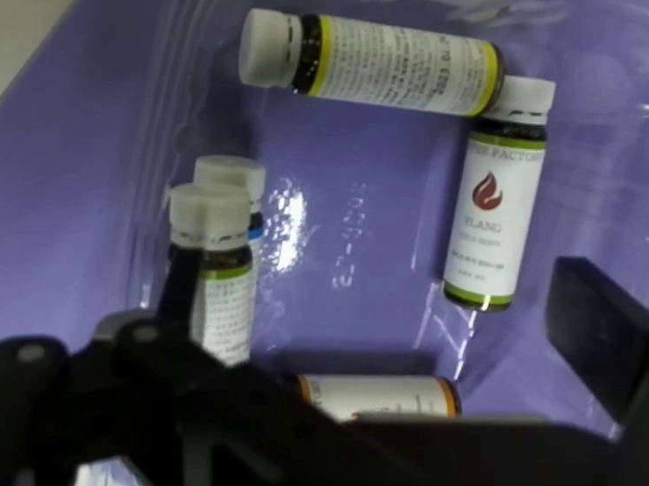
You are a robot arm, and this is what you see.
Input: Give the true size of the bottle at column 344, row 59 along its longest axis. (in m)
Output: 0.084m
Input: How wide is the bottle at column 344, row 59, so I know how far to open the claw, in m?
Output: 0.023m
